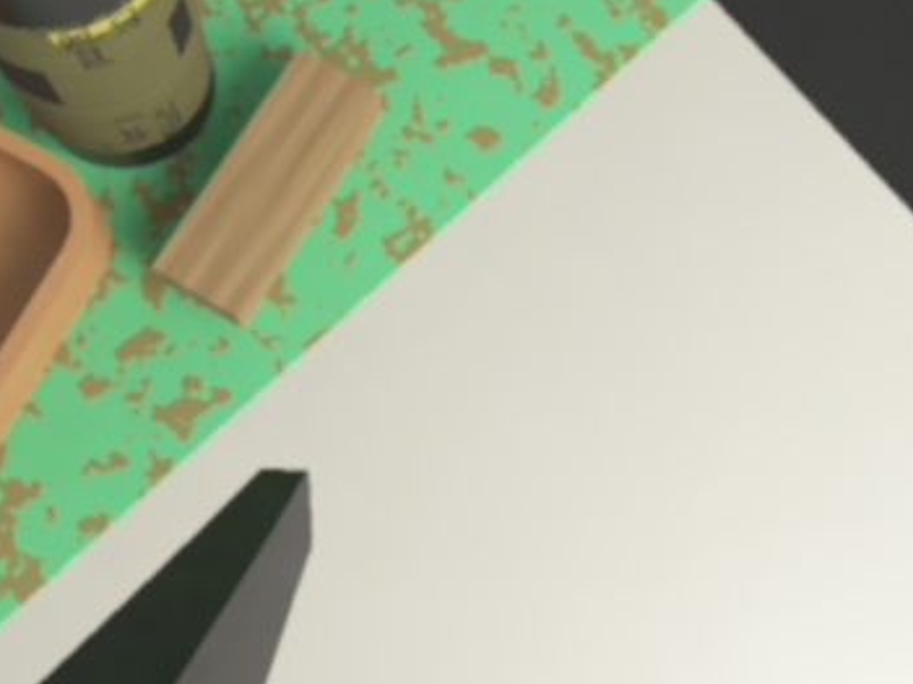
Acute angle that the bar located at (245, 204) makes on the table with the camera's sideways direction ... 60 degrees
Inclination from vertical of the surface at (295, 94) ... 90 degrees
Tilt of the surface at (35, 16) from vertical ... 0 degrees
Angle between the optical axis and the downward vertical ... 11 degrees
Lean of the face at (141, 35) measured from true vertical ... 0 degrees
